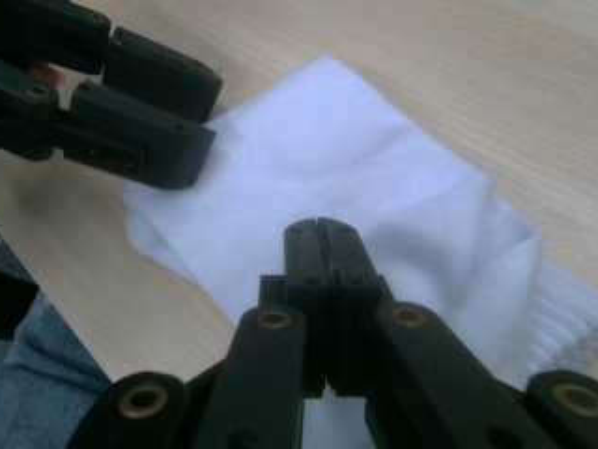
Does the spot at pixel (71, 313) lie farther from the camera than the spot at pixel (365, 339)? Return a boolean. True
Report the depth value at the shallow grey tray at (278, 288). Not in view.
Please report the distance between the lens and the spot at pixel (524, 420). Roughly 4.6 centimetres.
